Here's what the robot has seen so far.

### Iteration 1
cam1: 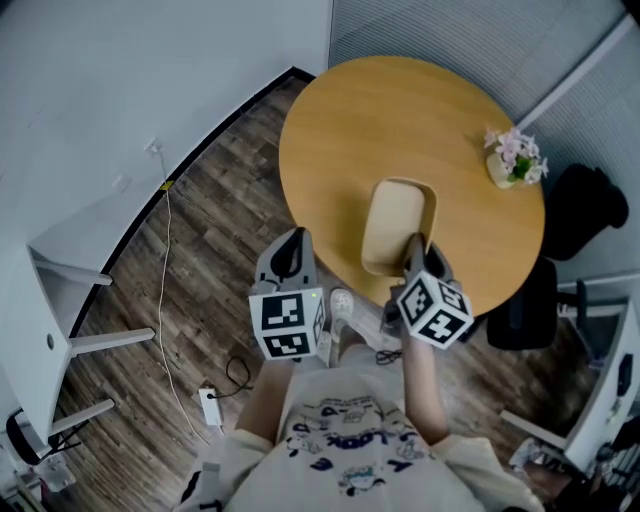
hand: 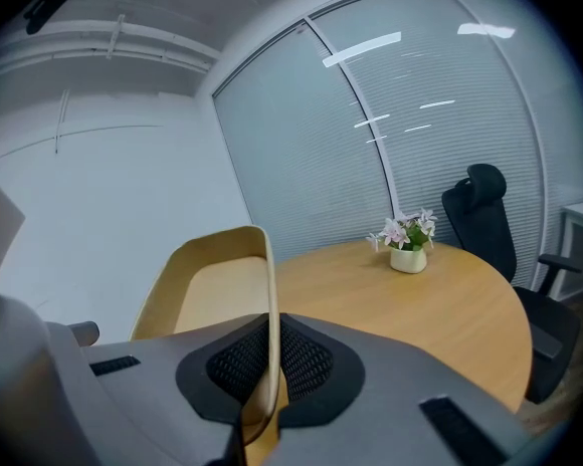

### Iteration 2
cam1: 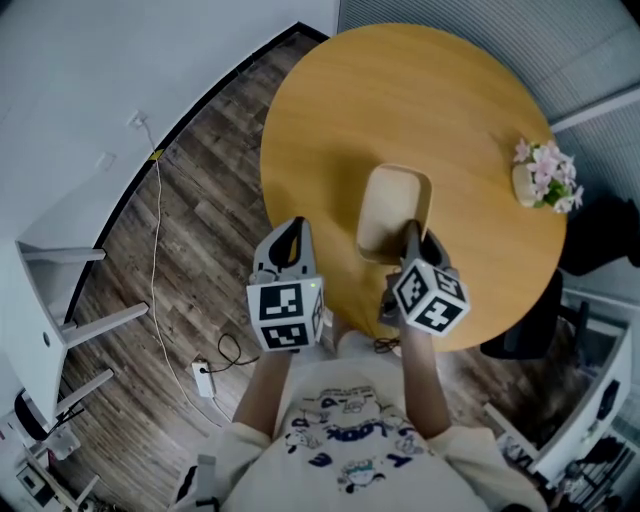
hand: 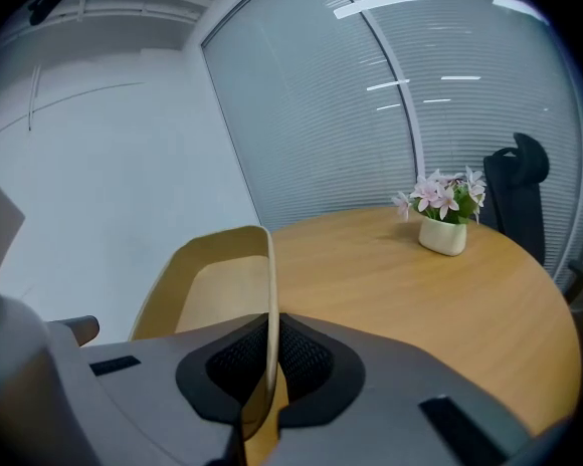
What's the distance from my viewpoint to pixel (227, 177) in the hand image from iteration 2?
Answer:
1.007 metres
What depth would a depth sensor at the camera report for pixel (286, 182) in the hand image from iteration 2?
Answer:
0.902 metres
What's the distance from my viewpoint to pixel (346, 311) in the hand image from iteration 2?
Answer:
0.235 metres
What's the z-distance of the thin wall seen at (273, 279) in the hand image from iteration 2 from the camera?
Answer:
0.112 metres
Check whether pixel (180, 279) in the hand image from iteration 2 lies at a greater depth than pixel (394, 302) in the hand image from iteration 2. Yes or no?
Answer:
no
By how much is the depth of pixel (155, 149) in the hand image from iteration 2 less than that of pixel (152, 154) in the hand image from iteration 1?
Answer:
0.107 metres
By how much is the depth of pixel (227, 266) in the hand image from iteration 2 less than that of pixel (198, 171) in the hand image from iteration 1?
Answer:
0.946 metres
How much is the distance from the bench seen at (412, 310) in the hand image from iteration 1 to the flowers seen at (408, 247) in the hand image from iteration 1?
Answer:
0.197 metres
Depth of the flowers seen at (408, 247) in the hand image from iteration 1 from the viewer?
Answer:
0.406 metres
